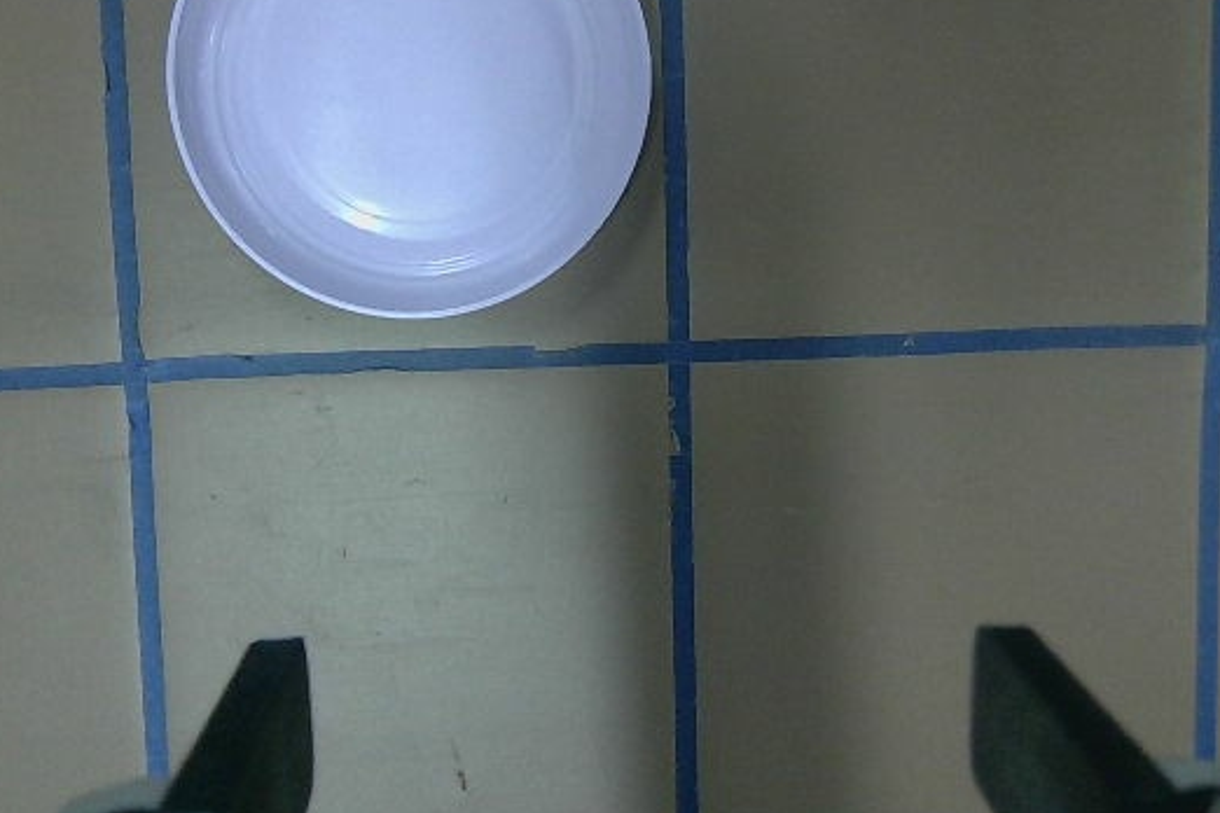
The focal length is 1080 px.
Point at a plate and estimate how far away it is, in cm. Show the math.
Position in the image: (407, 54)
Endpoints: (167, 74), (650, 74)
Apparent size = 650 - 167 = 483 px
Actual size: about 20.2 cm
Distance = focal length * actual size / apparent size = 1080 * 20.2 / 483 = 45.2 cm
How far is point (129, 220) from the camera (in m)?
0.479
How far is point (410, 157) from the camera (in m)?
0.473
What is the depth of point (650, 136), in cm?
47.7
